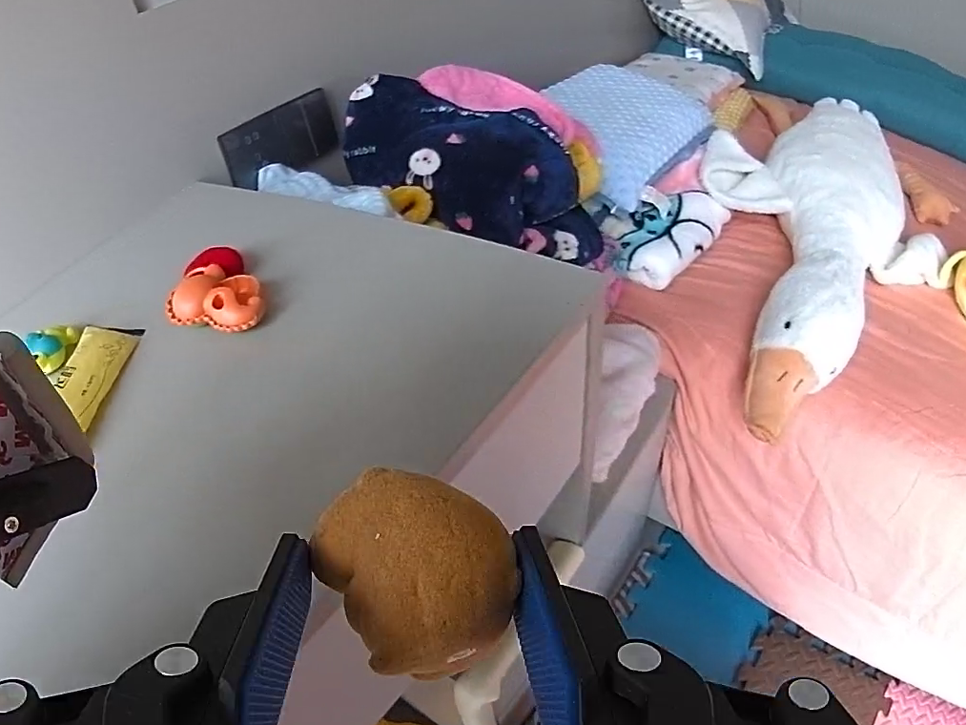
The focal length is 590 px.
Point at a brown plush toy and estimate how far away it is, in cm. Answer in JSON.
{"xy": [421, 563], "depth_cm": 9.9}
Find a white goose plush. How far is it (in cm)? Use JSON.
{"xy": [830, 180], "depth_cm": 68.8}
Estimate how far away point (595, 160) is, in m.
0.673
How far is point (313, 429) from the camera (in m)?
0.305
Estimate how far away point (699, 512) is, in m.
0.783
